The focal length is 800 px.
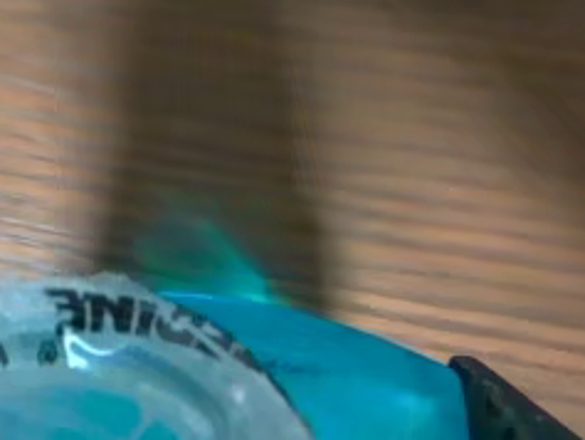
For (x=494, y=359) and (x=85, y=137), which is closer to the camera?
(x=85, y=137)

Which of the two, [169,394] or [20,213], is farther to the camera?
[20,213]

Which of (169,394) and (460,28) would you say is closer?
(169,394)

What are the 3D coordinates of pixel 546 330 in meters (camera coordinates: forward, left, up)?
(0.237, -0.067, -0.029)

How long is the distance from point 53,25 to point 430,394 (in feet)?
0.53

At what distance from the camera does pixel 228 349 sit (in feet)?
0.22

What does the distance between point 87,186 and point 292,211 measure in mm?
56

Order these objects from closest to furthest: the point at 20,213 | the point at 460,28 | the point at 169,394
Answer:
the point at 169,394
the point at 20,213
the point at 460,28

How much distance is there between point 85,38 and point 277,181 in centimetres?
6.5

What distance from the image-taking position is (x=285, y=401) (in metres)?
0.07

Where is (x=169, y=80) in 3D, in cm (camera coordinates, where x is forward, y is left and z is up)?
(21.5, 3.3, 3.8)

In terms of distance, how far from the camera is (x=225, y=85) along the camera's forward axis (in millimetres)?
218

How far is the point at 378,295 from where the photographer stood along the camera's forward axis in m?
0.23

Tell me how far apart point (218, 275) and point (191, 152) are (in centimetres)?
3.4

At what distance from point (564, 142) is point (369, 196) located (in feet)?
0.18

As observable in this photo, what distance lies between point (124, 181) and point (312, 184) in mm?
51

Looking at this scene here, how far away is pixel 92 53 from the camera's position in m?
0.21

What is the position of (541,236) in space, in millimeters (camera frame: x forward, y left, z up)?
(236, -66, -4)

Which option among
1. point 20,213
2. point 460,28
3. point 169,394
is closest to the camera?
point 169,394

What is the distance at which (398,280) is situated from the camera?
0.752 feet

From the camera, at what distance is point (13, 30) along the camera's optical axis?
20.6 centimetres

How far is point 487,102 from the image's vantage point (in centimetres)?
23.2

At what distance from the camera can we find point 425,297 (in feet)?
0.76
